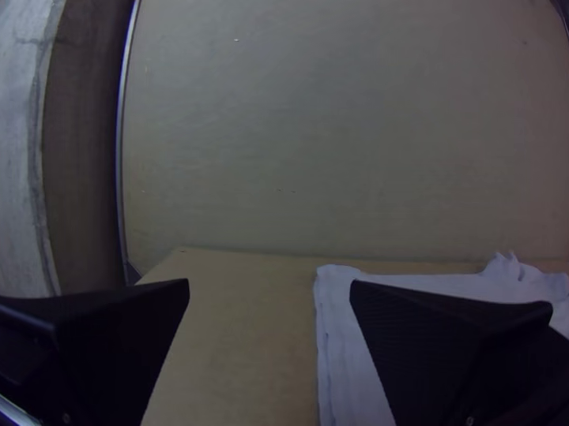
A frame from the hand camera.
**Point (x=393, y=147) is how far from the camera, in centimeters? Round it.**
Approximately 54 centimeters

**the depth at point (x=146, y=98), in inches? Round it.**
Approximately 21 inches

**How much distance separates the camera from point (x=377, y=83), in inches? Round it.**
Approximately 20 inches

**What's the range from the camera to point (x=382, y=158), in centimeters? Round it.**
Approximately 54 centimeters

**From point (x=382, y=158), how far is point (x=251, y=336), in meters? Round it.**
Approximately 0.44 meters

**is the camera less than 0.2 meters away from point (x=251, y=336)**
No

